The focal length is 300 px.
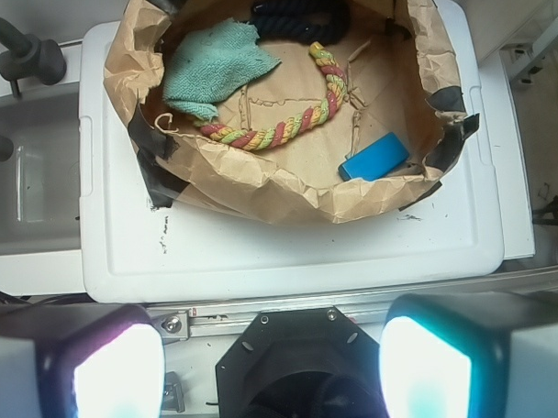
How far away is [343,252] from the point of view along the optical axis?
0.290 metres

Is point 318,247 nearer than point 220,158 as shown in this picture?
No

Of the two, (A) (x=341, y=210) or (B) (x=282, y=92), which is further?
(B) (x=282, y=92)

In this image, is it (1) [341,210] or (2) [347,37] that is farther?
(2) [347,37]

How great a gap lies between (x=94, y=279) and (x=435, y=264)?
13.04 inches

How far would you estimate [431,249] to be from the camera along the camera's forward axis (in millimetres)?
295

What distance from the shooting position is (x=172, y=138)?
0.188 m

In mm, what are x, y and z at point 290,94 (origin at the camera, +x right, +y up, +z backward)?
(12, 118, -313)

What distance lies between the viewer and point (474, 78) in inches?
12.13

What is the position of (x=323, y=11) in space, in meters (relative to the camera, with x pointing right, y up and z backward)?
(0.046, 0.204, -0.308)

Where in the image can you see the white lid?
(295, 253)

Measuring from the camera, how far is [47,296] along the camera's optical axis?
0.943 feet

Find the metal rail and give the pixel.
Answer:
(368, 303)

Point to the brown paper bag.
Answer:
[285,189]

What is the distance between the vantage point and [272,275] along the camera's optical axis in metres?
0.285

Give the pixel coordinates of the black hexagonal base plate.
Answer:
(299, 368)

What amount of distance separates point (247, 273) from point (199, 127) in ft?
0.495

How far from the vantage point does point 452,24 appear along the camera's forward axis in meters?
0.311

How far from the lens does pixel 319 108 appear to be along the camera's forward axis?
0.993 ft

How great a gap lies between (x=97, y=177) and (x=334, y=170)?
235 mm

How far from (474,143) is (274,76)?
0.704 feet
